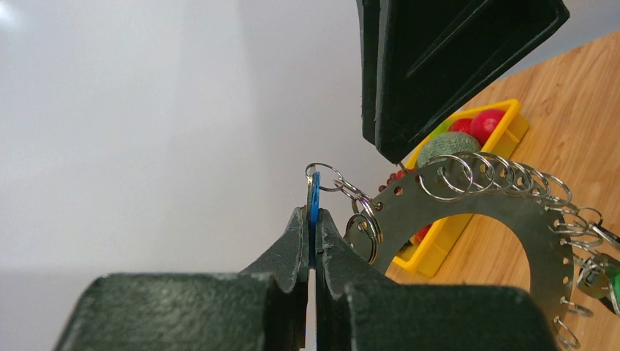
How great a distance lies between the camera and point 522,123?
585 millimetres

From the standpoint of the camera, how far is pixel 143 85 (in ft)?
2.191

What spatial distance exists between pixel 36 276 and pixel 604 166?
3.143ft

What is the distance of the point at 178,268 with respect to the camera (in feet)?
2.169

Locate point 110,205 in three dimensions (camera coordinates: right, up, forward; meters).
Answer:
(-0.418, -0.054, 0.637)

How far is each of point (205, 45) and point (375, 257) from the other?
2.344 feet

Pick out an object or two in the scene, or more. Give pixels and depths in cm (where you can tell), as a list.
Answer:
- keyring (475, 205)
- blue key (314, 191): 12.8 cm

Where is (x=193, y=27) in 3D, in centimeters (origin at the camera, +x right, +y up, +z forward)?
(-27.4, 33.8, 70.1)

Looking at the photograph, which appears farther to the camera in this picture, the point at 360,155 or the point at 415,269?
the point at 360,155

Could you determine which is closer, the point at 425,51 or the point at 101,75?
the point at 425,51

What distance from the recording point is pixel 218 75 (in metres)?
0.712

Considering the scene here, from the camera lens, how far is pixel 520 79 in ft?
2.351

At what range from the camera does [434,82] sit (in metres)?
0.127

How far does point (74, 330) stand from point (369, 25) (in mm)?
163

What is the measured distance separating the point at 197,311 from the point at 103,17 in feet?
2.733

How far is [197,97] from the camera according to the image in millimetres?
697

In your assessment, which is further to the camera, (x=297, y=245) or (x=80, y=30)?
(x=80, y=30)

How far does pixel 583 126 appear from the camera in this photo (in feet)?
1.607
